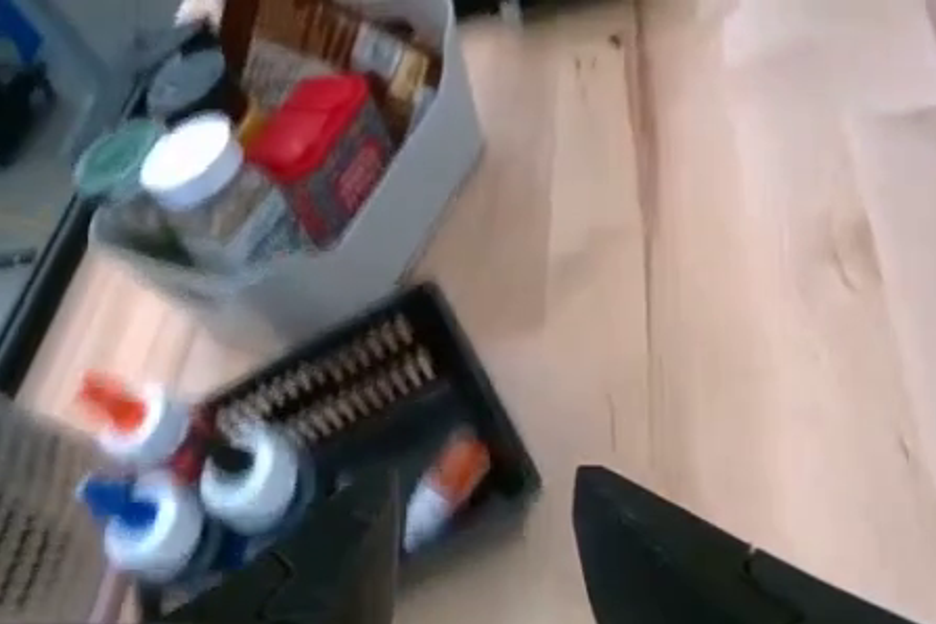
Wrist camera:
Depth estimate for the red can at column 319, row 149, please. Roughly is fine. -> About 31 cm.
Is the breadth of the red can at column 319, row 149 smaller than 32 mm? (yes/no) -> no
